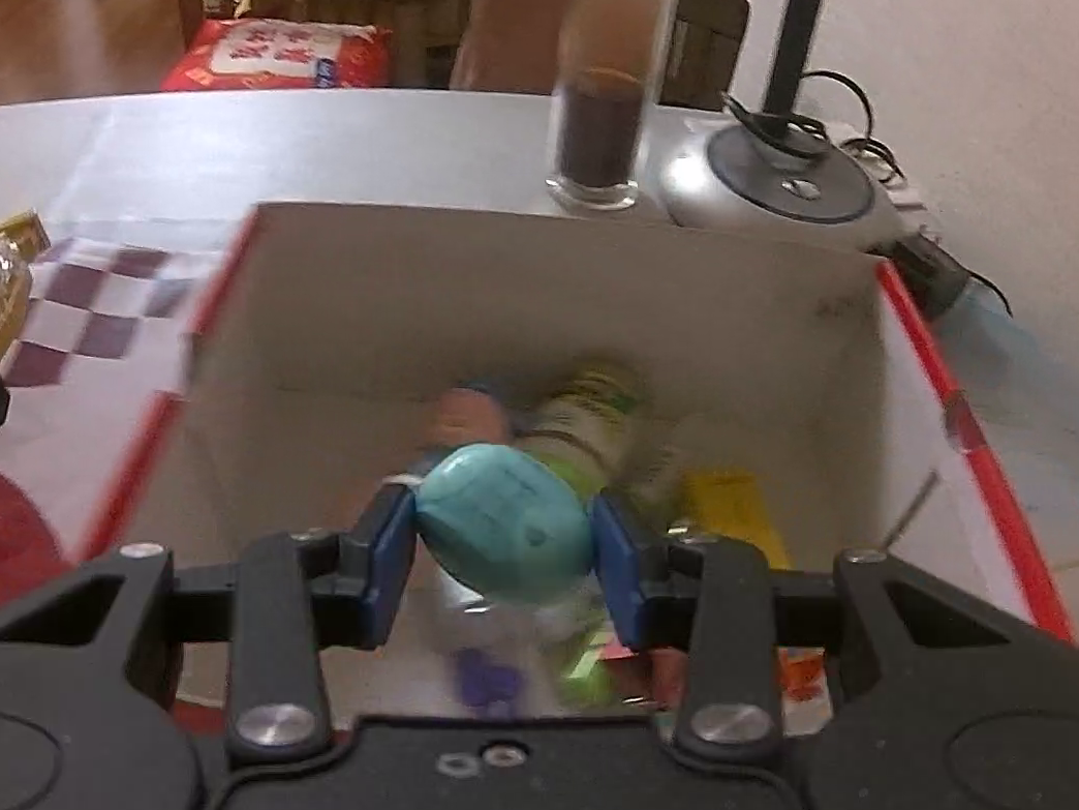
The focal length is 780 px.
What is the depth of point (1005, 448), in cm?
38.2
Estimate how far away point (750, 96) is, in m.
0.962
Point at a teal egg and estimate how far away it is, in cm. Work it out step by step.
Location: (502, 520)
Edges: (441, 461), (569, 590)
Size in pixels = sqrt((569 - 441)^2 + (590 - 461)^2) = 182 px
Actual size ≈ 3.4 cm
Distance = focal length * actual size / size in pixels = 780 * 3.4 / 182 = 14.6 cm
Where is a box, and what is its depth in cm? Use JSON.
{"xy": [807, 370], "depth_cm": 35.3}
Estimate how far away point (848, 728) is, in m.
0.053
